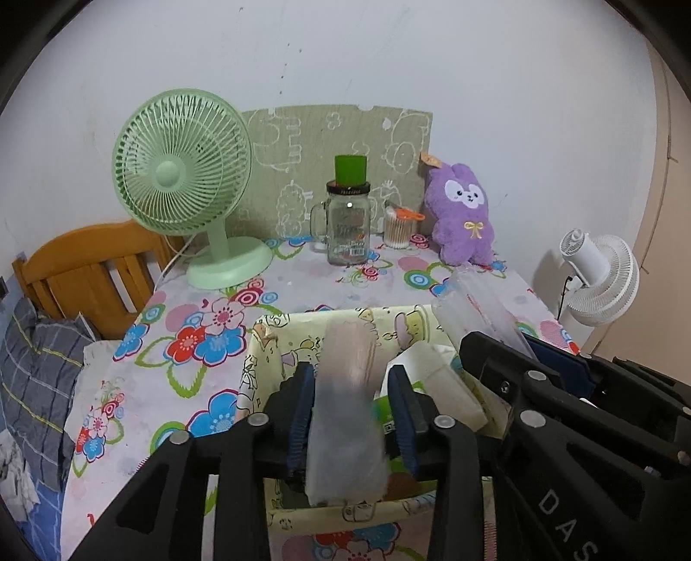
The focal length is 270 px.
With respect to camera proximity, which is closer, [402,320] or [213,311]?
[402,320]

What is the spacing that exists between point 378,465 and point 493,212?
2.215ft

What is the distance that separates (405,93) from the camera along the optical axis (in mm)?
402

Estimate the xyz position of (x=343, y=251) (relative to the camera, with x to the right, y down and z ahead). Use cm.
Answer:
(-0.9, -8.5, 44.8)

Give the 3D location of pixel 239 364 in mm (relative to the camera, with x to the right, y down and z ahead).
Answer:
(-130, 75, 292)

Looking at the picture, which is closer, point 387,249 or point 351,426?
point 351,426

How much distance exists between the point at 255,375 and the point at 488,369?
146mm

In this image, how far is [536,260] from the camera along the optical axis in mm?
679

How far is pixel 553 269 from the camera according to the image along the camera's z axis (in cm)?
70.8

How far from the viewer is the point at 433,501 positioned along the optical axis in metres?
0.099

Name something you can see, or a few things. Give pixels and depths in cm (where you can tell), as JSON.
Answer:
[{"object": "pink packet", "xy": [348, 389], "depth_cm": 10.6}, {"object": "basket", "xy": [277, 328], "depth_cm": 21.1}, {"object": "wooden headboard", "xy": [82, 268]}]

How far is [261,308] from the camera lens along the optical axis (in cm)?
37.4

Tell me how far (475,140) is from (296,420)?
63.3 centimetres

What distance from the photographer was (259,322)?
203 mm

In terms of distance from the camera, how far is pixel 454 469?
0.173 feet

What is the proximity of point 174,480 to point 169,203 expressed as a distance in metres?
0.352

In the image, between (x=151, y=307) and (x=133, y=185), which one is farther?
(x=151, y=307)

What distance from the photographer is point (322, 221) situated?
54.7 centimetres
